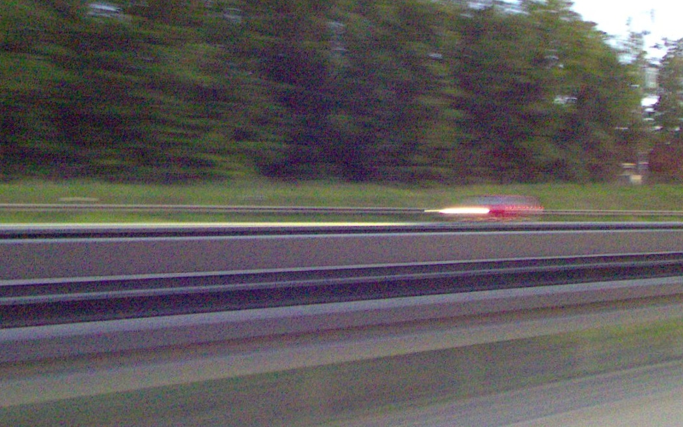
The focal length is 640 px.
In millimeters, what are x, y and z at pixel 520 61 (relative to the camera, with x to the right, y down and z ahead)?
(13235, -10789, 47264)

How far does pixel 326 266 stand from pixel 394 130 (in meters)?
42.0

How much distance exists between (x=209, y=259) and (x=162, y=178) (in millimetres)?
37041

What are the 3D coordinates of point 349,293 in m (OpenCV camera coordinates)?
(0.08, 0.70, 5.88)

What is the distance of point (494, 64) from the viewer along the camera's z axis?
155 ft

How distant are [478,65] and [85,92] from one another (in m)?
30.5

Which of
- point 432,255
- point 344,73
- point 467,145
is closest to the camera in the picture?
point 432,255

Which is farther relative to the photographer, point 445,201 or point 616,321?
point 445,201

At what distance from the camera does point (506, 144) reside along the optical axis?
2104 inches

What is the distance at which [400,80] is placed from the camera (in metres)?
43.6

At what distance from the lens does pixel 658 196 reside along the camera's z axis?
5143 cm

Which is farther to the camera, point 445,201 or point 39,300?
point 445,201

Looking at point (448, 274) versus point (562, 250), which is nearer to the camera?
point (562, 250)

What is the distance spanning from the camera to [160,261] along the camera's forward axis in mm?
3463

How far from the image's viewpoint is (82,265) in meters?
3.28

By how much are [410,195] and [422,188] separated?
714cm

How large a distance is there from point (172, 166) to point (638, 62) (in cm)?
3952

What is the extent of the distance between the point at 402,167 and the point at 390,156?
1333 millimetres

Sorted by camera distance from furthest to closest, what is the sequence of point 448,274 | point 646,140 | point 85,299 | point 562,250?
point 646,140, point 448,274, point 562,250, point 85,299

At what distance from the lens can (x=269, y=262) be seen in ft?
12.4

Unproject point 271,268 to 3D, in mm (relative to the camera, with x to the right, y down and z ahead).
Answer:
(-414, 310, 3819)

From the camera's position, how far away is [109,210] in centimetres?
2855

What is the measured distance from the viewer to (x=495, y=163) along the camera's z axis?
6131cm
